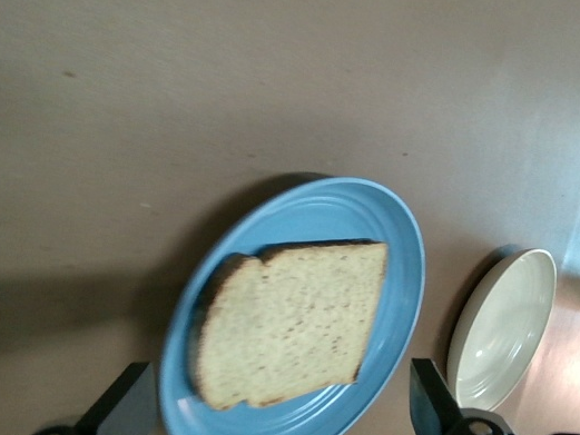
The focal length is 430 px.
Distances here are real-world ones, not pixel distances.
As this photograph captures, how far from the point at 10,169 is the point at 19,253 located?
0.036 m

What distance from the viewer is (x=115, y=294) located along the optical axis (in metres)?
0.217

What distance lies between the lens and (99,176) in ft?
0.647

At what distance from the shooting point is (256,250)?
0.827 feet

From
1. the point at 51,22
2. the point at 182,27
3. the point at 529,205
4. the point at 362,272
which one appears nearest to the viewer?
the point at 51,22

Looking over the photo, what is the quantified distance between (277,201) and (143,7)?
109mm

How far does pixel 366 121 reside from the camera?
284 mm

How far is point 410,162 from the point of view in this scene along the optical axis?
32.2 centimetres

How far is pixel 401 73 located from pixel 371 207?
0.094m

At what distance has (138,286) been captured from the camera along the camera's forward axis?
223 millimetres

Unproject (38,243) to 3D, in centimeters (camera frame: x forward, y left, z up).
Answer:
(19.0, 10.8, -1.1)

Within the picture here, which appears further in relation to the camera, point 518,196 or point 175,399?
point 518,196

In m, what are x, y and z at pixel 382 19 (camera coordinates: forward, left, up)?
(0.267, -0.059, 0.126)

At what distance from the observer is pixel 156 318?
0.235 m

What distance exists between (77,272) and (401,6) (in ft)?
0.805

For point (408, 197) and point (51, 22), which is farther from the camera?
point (408, 197)

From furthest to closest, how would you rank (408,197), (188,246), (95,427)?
(408,197)
(188,246)
(95,427)

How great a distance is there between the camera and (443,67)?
1.031ft

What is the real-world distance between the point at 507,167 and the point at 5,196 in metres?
0.404

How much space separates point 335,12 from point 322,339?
0.681ft

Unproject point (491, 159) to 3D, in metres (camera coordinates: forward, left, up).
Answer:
(0.390, -0.187, 0.054)

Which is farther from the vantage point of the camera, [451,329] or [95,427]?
[451,329]

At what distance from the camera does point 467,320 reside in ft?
1.363
